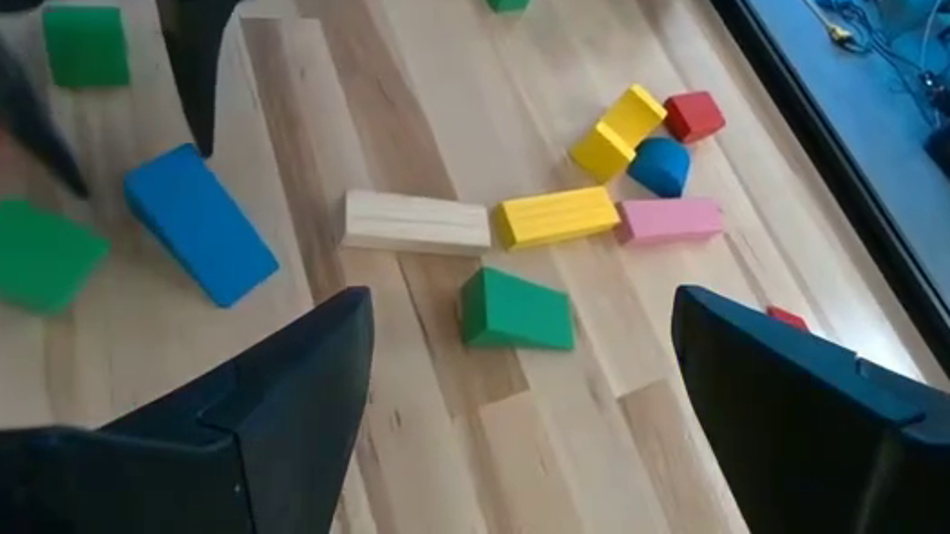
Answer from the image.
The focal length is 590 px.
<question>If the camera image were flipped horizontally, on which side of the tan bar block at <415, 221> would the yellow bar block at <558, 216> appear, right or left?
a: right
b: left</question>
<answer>b</answer>
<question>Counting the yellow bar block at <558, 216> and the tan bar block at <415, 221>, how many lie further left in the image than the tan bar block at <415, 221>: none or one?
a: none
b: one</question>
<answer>a</answer>
